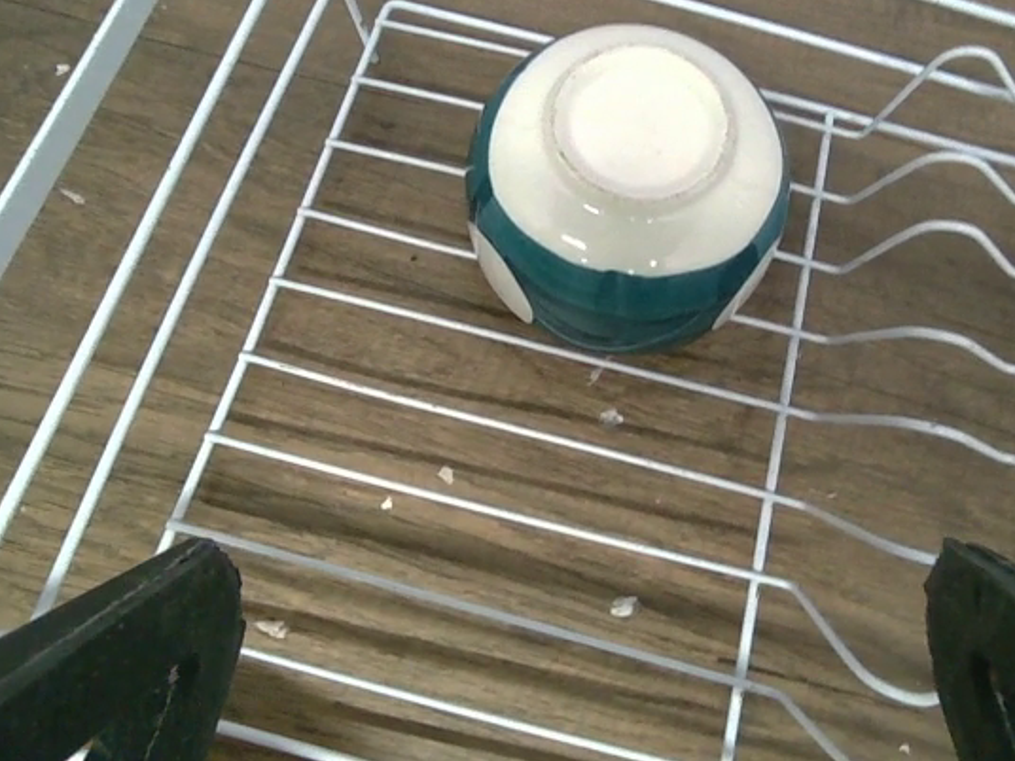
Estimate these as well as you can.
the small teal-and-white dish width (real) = 10.3 centimetres
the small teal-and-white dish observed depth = 21.8 centimetres
